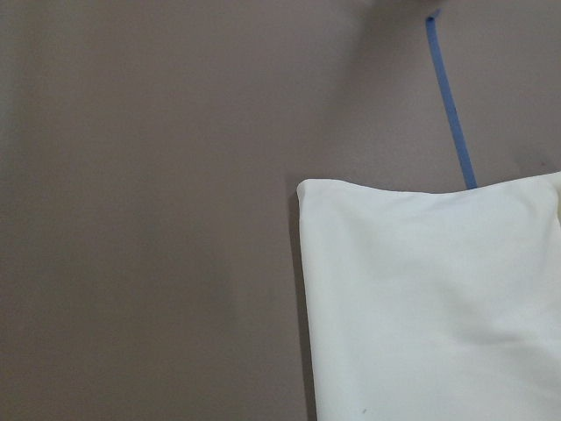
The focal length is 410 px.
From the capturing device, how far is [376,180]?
324 millimetres

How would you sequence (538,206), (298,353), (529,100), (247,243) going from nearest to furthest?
(298,353)
(247,243)
(538,206)
(529,100)

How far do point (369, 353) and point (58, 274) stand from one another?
0.21 meters

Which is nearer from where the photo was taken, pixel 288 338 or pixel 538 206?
pixel 288 338

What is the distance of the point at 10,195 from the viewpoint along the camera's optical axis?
282mm

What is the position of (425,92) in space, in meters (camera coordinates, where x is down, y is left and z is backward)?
(-0.107, -0.128, -0.362)

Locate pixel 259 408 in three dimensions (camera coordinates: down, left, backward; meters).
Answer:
(0.122, 0.013, -0.255)

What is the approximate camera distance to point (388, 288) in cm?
29.2

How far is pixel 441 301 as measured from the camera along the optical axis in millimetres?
292

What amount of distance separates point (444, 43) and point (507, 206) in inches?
6.59

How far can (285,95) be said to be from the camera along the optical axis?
341mm

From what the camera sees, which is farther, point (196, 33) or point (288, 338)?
point (196, 33)

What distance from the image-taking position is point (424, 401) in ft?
0.87

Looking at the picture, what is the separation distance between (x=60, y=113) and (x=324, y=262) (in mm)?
228

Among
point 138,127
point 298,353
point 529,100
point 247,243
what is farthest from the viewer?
point 529,100

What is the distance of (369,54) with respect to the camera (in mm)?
369

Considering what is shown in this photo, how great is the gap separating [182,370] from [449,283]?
0.20 meters

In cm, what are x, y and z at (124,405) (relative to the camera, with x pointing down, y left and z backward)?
(11.6, 9.4, -24.6)

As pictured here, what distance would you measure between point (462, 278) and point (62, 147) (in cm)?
31.0

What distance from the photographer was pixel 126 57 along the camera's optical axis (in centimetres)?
33.4

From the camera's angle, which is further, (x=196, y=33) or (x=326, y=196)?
(x=196, y=33)

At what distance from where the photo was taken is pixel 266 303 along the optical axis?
27.9 centimetres

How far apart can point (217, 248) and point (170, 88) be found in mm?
140
